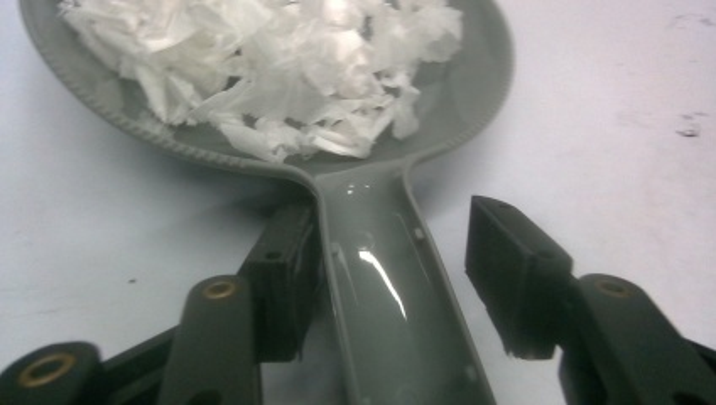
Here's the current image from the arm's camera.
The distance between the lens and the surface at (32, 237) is 4.4 in.
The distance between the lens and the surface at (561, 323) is 2.8 in.
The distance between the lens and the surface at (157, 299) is 4.3 in.
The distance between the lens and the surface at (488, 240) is 3.5 in.
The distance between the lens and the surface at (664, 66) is 8.6 in.
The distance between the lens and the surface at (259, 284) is 2.8 in.
